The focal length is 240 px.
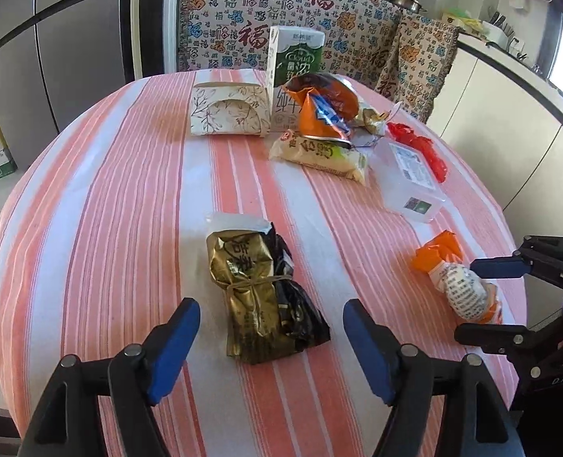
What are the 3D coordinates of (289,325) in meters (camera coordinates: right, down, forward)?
(0.004, 0.052, 0.122)

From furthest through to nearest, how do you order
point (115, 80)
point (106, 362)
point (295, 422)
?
1. point (115, 80)
2. point (295, 422)
3. point (106, 362)

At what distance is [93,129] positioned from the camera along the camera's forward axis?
225 mm

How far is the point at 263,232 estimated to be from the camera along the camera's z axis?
0.484 feet

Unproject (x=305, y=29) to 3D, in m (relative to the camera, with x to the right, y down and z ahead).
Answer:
(0.024, -0.184, 0.167)

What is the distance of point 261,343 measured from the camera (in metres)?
0.118

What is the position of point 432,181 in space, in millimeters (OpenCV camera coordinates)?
(148, -47, 202)

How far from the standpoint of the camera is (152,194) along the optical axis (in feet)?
0.591

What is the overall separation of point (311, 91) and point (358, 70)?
1.019 metres

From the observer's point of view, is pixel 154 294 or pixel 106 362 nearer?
pixel 106 362

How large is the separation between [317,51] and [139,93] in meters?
0.282

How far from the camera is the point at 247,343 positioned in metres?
0.117

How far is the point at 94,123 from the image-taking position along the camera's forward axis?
0.233m

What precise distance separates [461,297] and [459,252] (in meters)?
0.043

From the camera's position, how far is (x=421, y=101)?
812 millimetres

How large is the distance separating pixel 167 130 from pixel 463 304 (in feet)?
1.082

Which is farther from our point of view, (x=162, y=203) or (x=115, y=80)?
(x=115, y=80)

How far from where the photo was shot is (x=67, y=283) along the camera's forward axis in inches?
4.65

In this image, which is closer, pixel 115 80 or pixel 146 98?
pixel 146 98

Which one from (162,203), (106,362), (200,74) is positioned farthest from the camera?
(200,74)

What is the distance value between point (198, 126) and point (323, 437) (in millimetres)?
270

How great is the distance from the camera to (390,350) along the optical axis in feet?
0.236

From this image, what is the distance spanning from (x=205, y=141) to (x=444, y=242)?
24.8 cm
